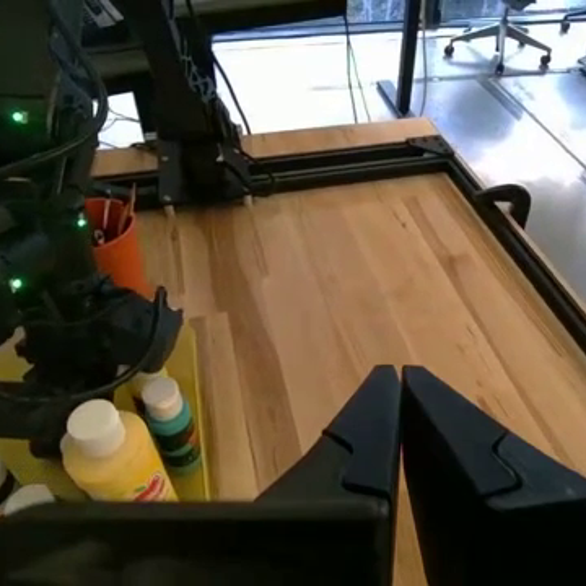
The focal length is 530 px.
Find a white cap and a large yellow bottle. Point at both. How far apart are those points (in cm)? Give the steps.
White cap: pixel (93, 424), depth ~ 30.0 cm
Large yellow bottle: pixel (111, 461), depth ~ 30.7 cm
Gap across the image ~ 2.5 cm
Depth gap = 30.7 - 30.0 = 0.7 cm
Distance = sqrt(gap across the image**2 + depth gap**2) = sqrt(2.5**2 + 0.7**2) = 2.6 cm
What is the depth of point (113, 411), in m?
0.308
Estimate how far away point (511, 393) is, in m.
0.529
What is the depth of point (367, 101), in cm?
291.3
